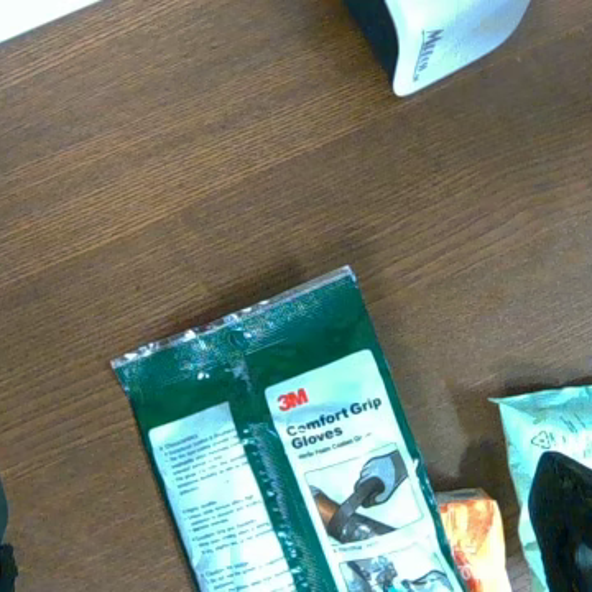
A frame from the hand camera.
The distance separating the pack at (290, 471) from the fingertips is 19 cm.
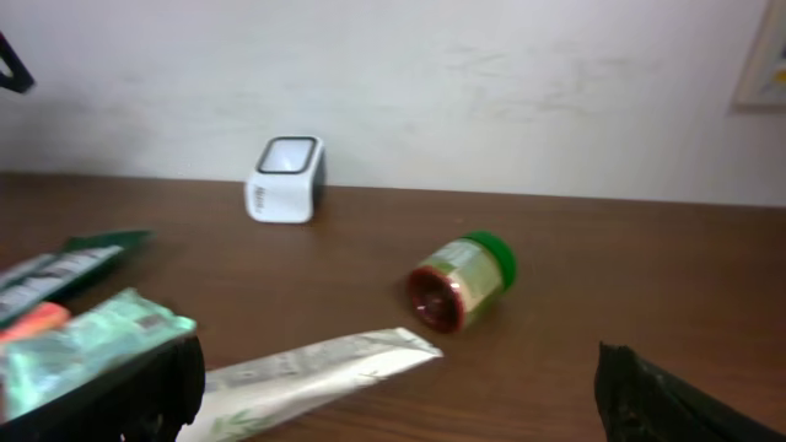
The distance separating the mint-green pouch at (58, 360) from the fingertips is 32 cm.
